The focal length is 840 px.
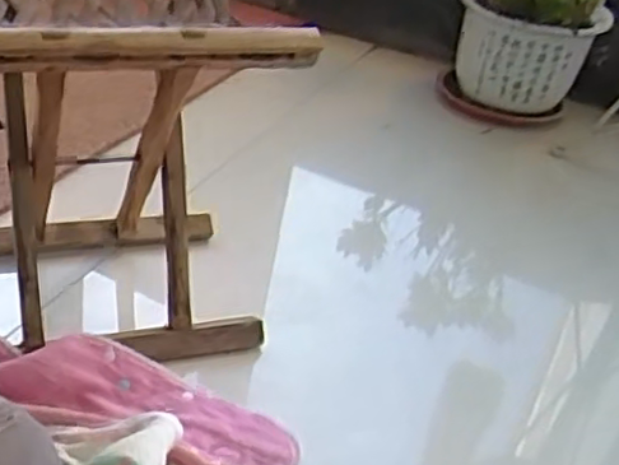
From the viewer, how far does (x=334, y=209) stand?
178.8 cm

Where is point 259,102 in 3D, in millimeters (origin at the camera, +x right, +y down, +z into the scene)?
(-81, -202, 1324)

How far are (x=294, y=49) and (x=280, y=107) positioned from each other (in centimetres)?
67.2

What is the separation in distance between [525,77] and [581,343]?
591mm

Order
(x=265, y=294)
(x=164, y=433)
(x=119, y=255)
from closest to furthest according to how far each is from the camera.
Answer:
1. (x=164, y=433)
2. (x=119, y=255)
3. (x=265, y=294)

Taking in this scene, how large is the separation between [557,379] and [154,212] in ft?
4.13

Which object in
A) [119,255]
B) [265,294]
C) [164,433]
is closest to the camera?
[164,433]

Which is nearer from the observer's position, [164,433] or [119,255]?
[164,433]

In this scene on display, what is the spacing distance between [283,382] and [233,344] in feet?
3.70

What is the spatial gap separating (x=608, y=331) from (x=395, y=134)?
0.58 metres

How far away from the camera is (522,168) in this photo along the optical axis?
4.478 ft

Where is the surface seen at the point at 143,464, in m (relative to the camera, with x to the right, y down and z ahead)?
(-0.125, 0.175, 0.616)

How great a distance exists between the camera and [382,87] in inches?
59.31

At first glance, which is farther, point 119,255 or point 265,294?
point 265,294

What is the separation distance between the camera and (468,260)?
151.3cm

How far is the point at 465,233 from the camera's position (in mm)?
1503

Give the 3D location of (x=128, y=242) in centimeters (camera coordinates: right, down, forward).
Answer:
(-21.2, 1.2, 96.2)

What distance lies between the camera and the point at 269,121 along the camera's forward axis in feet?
4.41

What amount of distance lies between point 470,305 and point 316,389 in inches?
19.21

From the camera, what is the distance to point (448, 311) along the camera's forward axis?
1526mm

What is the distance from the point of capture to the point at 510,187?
1.37 metres

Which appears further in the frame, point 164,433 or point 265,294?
point 265,294

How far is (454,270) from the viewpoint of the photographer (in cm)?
152.4
